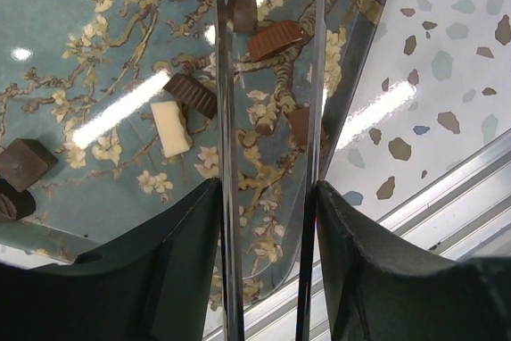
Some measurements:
After rotating the photo 90 degrees clockwise, is the brown chocolate at (282, 35) lower or higher than the brown square at (24, 162)?
lower
Seen from the camera, which direction should I sweep my arm to get from the brown chocolate at (282, 35) over to the brown square at (24, 162): left or right?
left
